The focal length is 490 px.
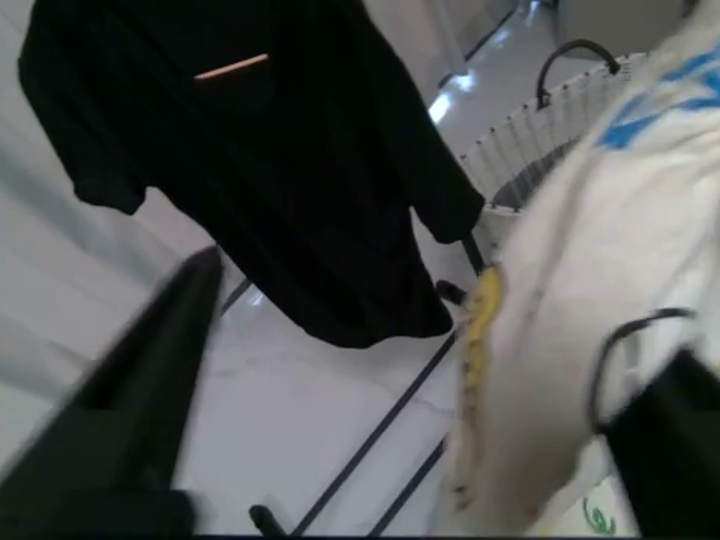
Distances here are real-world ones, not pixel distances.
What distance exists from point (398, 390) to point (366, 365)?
0.392 ft

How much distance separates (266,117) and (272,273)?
25.3 cm

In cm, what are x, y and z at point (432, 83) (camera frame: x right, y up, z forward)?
(25.9, 66.3, 173.6)

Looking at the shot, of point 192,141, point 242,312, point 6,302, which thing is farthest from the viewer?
point 242,312

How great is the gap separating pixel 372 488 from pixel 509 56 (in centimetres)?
149.8

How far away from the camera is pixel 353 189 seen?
574mm

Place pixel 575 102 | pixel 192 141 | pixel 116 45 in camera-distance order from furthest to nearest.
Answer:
pixel 575 102
pixel 192 141
pixel 116 45

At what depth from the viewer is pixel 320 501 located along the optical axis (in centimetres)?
112.1

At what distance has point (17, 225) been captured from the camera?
1127 millimetres

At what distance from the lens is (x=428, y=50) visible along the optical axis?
65.77 inches

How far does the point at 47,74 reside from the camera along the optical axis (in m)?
0.49

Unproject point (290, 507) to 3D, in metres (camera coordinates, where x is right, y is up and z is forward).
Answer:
(-0.166, -0.569, 1.148)

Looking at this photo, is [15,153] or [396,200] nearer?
[396,200]

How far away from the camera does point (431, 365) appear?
120.1 cm

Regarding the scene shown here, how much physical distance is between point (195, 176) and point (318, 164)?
149 mm

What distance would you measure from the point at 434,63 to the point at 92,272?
4.248 feet

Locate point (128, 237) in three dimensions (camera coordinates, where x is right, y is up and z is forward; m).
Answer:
(-0.637, 0.088, 1.315)

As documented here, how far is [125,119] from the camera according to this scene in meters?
0.52

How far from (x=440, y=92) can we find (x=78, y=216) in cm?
125.5

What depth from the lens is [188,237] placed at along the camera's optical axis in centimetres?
144.0

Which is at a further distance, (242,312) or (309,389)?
(242,312)

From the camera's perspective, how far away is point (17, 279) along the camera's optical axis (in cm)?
117.8

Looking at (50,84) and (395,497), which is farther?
(395,497)
